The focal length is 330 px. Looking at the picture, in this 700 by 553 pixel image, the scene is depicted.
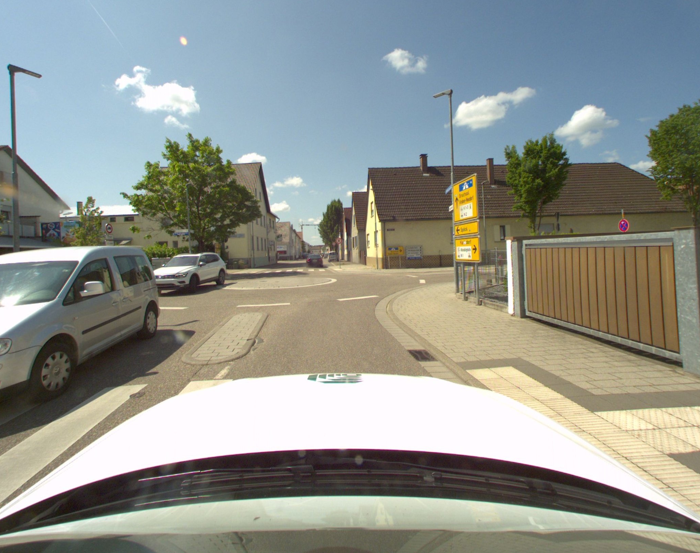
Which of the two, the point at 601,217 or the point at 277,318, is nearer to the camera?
the point at 277,318

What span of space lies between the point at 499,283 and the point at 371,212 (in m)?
23.4

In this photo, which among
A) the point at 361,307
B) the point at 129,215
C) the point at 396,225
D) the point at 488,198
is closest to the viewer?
the point at 361,307

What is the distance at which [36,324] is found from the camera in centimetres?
347

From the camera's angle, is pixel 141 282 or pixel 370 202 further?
pixel 370 202

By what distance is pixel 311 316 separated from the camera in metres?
7.89

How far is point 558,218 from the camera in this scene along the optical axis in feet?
81.6

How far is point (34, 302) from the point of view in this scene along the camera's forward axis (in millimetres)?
3752

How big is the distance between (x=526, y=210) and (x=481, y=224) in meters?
3.30

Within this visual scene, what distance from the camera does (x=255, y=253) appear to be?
132 feet

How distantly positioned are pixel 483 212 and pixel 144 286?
26147mm

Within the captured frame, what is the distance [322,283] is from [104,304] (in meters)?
10.6

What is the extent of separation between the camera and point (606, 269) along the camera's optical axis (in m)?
5.10

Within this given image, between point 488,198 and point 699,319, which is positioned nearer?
point 699,319

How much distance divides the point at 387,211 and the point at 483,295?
1773 cm

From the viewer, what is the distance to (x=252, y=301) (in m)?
10.5

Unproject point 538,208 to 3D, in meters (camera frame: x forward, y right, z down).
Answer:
(24.69, 13.64, -4.95)

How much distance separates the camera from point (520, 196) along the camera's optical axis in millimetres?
25461

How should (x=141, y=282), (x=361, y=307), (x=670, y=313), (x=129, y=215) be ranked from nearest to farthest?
1. (x=670, y=313)
2. (x=141, y=282)
3. (x=361, y=307)
4. (x=129, y=215)

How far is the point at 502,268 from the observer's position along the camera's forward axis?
312 inches

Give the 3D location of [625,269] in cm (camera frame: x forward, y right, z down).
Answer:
(478, 375, -11)

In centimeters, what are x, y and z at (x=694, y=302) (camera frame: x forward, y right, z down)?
(396, 381, 27)

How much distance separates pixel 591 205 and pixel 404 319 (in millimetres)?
29013
